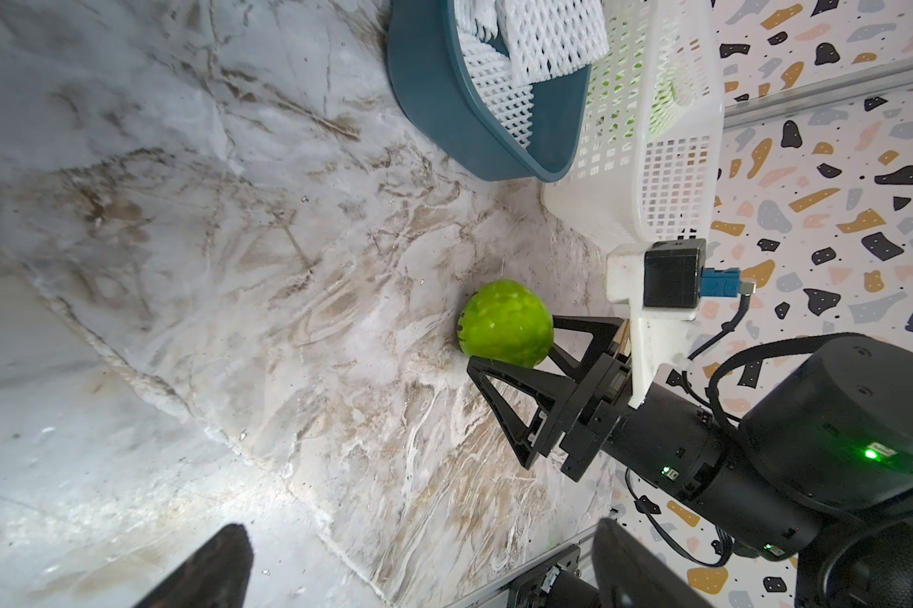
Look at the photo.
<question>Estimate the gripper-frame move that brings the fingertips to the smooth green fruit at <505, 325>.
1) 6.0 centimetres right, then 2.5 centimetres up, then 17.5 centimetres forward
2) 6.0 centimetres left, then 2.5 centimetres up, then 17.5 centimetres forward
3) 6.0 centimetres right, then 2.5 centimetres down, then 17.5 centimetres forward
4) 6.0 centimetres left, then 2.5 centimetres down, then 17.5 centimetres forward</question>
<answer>3) 6.0 centimetres right, then 2.5 centimetres down, then 17.5 centimetres forward</answer>
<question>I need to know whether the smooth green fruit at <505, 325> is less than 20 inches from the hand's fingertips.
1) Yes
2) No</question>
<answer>1) Yes</answer>
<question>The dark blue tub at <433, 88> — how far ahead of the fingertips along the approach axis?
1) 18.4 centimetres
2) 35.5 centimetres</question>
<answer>1) 18.4 centimetres</answer>
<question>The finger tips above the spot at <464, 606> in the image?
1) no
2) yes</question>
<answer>2) yes</answer>
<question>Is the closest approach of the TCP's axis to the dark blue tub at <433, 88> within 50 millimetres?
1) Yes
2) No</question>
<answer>2) No</answer>
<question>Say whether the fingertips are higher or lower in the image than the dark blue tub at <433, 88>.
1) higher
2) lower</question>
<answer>2) lower</answer>
